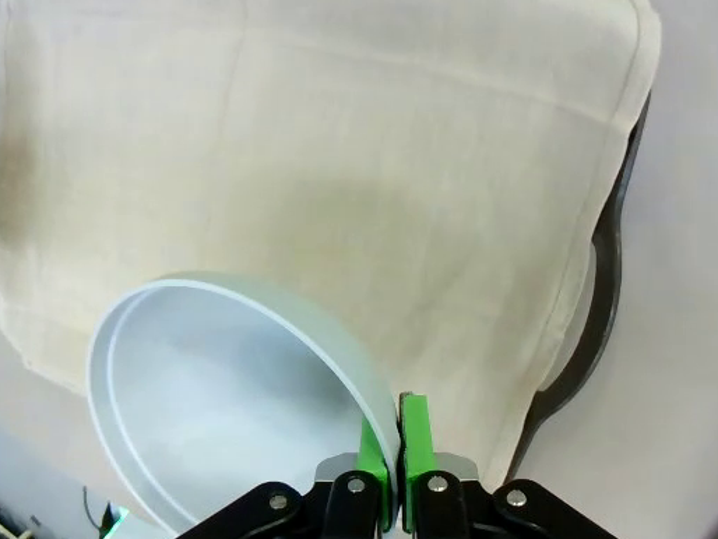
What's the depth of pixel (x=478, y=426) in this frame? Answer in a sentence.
I'd estimate 27.0 centimetres.
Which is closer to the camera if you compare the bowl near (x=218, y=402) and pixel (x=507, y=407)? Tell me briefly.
Going with the bowl near (x=218, y=402).
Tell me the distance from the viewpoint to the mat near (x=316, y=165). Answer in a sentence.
The mat near (x=316, y=165) sits about 25.9 centimetres away.
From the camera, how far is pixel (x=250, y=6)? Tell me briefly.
Approximately 24.6 centimetres.
